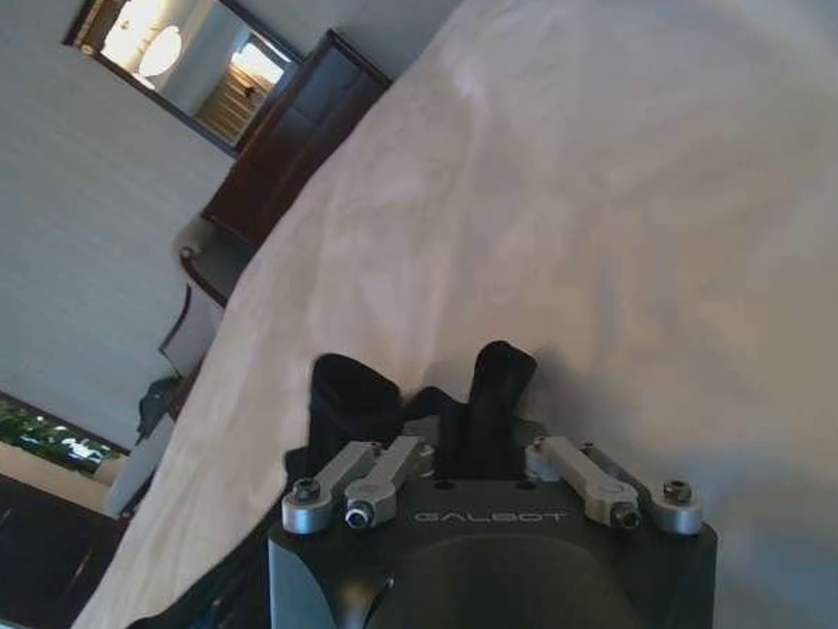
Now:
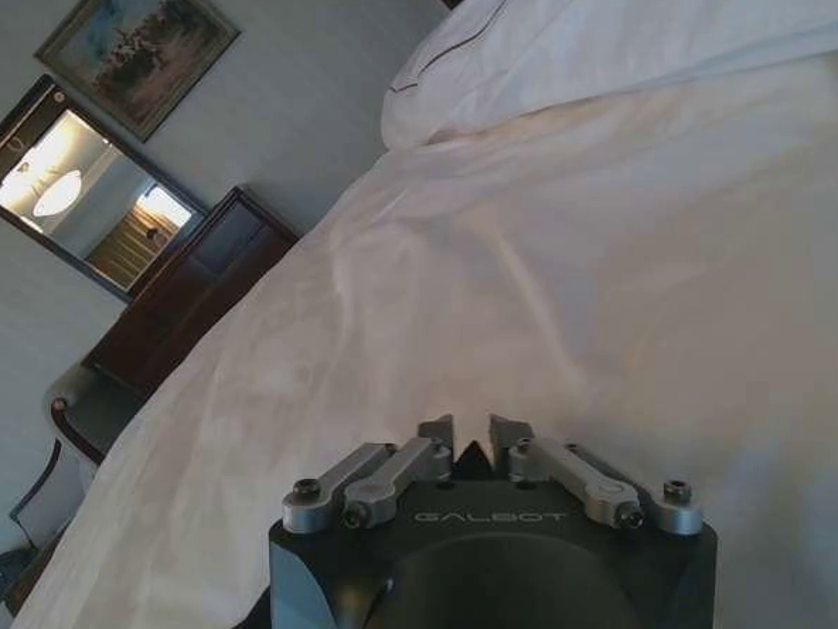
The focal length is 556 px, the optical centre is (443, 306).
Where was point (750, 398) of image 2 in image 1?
out of view
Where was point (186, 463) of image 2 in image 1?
[314, 279]
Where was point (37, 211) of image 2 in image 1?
[143, 70]
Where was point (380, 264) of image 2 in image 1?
[520, 45]
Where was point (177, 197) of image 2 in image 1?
[273, 46]
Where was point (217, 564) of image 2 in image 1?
[365, 347]
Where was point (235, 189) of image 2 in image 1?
[330, 32]
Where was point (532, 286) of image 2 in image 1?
[756, 4]
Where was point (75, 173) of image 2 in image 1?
[173, 29]
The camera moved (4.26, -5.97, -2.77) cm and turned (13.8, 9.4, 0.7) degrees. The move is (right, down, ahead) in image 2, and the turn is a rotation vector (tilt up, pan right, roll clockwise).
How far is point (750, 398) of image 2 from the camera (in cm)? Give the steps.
Same point in image 1: out of view, so can't triangulate
Depth by eye ≈ 18.2 cm
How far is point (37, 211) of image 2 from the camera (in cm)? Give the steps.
Same point in image 1: (143, 70)
Lens distortion: small
With the camera's turn undone = (143, 70) rotated by (-13.8, -9.4, -0.7) degrees = (38, 204)
Parallax in y = 204 − 211 = -7 px, too small to triangulate
Depth by eye ≈ 277.2 cm
